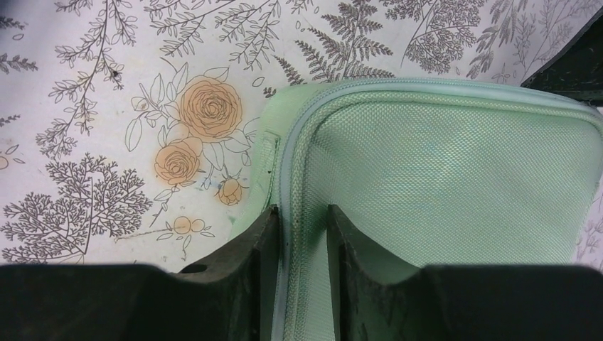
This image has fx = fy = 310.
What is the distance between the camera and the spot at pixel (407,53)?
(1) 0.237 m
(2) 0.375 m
1
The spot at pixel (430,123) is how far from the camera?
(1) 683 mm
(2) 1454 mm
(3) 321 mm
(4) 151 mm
4
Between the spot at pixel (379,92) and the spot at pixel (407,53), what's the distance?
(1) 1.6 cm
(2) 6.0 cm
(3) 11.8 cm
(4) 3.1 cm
3
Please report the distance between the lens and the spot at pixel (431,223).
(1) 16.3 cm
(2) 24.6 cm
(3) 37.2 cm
1
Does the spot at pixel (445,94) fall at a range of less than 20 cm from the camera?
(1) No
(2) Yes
2
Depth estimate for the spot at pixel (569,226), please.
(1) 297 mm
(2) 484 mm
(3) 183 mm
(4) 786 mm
3
